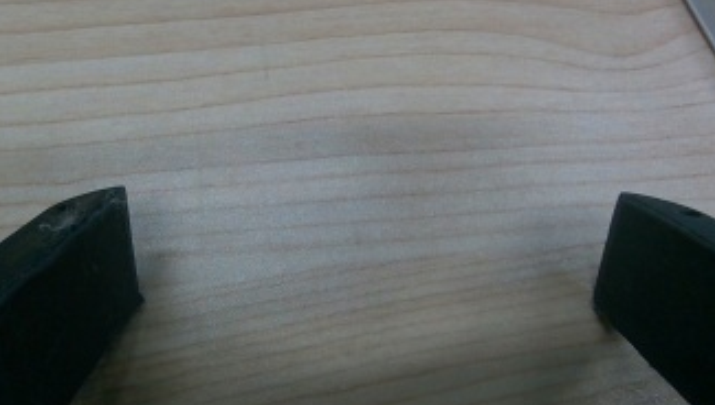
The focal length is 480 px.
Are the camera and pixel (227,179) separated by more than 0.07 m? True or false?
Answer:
true
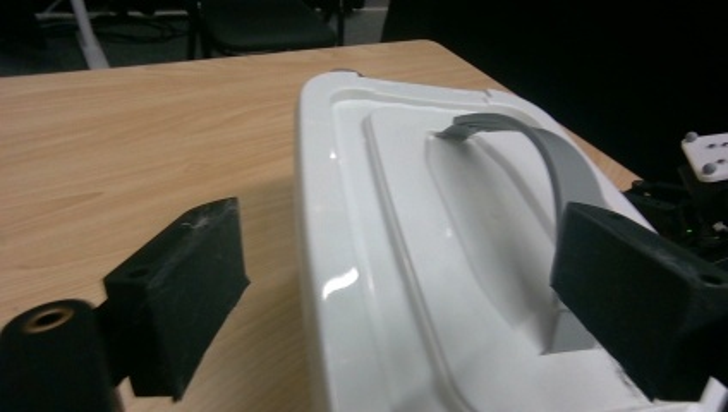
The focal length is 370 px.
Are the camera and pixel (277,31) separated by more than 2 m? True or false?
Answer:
false
